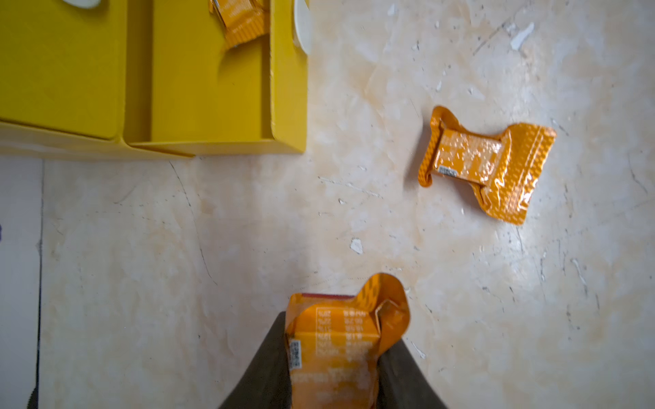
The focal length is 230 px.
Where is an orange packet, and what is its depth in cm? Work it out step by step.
Pixel: (342, 330)
Opposite edges: (286, 341), (397, 341)
Apparent size = 397 - 286 = 111 px
Physical size: about 3.3 cm
Depth = focal length * physical size / apparent size = 230 * 3.3 / 111 = 6.8 cm
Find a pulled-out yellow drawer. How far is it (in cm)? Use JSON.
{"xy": [124, 81], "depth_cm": 17.6}
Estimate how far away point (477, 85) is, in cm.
18.6
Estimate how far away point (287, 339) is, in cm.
6.9
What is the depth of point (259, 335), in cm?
23.3
